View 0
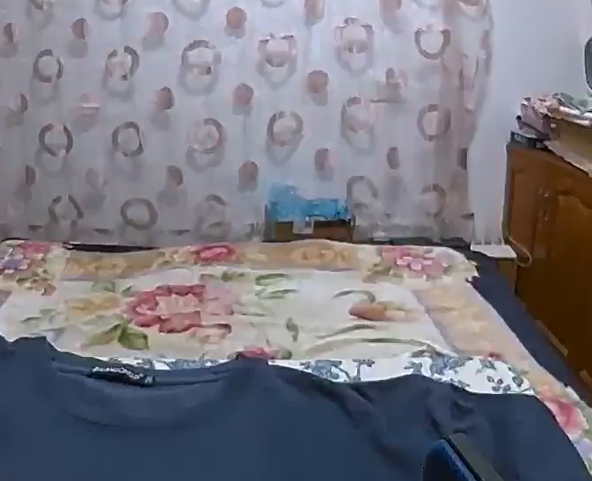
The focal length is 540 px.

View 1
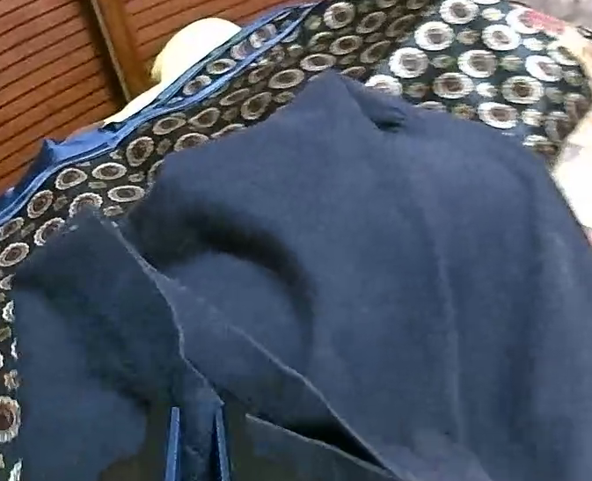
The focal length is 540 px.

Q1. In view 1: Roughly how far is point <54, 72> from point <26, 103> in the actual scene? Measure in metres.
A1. about 0.07 m

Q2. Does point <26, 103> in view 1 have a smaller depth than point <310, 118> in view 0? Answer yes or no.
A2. yes

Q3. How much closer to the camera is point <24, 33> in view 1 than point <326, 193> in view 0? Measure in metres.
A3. 1.41 m

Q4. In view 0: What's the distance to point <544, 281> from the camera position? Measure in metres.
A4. about 1.84 m

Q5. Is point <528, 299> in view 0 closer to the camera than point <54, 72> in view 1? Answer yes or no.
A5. no

